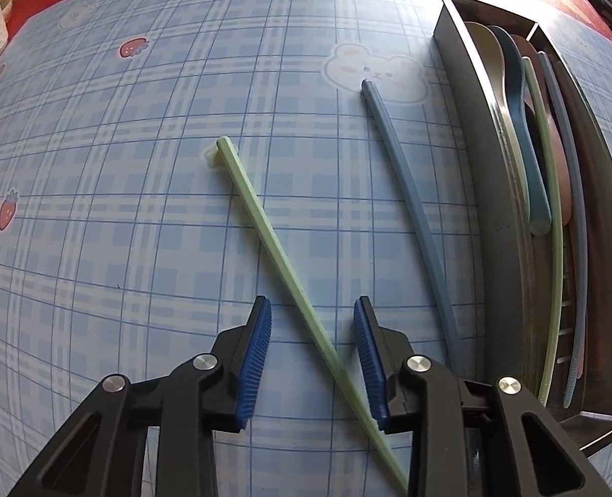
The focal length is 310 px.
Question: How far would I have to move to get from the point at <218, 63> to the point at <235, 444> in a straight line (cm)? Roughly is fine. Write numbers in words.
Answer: twenty-one centimetres

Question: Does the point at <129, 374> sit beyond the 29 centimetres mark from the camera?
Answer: no

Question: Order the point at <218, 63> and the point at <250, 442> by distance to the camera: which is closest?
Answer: the point at <250, 442>

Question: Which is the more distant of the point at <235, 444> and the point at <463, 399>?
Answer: the point at <235, 444>

